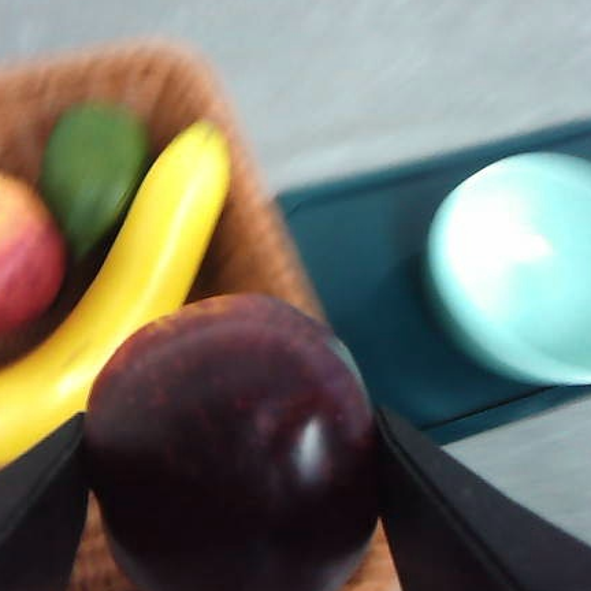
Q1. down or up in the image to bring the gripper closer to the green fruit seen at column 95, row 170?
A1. Up.

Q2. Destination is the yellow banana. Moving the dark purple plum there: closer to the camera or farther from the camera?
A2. Farther.

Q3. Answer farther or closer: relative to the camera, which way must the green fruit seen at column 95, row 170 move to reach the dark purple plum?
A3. Closer.

